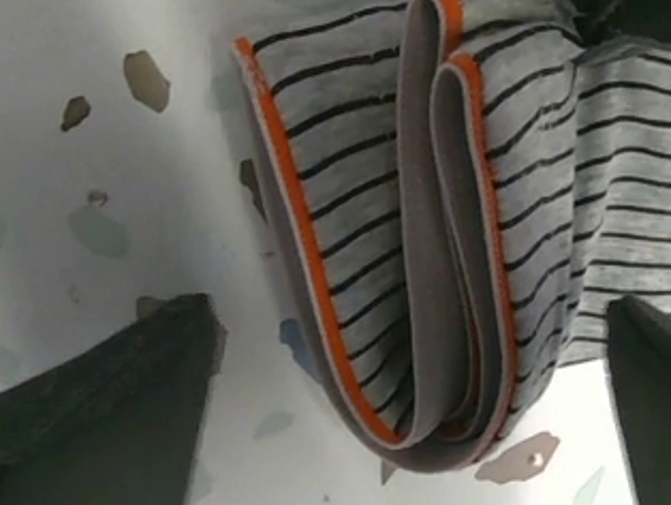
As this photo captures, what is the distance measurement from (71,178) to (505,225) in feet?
0.24

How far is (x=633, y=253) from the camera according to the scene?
169mm

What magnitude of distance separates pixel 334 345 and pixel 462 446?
1.02 inches

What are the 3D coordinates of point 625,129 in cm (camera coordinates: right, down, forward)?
(5.5, -2.3, 15.5)

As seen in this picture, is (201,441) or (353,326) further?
(201,441)

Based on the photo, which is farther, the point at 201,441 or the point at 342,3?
the point at 201,441

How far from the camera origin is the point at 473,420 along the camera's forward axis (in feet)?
0.43

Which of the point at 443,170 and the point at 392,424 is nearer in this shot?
the point at 443,170

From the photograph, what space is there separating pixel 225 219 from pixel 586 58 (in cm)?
7.0

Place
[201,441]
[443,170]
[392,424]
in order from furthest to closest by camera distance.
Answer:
1. [201,441]
2. [392,424]
3. [443,170]

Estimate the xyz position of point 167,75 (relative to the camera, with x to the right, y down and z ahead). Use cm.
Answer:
(-2.7, -2.9, 13.9)

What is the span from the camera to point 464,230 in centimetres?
11.9

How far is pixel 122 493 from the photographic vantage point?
0.360ft

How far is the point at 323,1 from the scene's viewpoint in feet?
0.46

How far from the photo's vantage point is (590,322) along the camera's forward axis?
0.17 metres

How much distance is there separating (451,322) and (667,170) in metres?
0.07

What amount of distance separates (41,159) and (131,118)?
0.02 m

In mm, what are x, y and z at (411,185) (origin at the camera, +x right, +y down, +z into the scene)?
(12, -10, 126)

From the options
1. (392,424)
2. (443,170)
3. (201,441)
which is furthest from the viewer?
(201,441)

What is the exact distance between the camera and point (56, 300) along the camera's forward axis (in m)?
0.15

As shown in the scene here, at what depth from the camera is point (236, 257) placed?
0.508 feet

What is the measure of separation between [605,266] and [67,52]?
0.356 ft

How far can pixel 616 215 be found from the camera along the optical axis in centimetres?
16.4
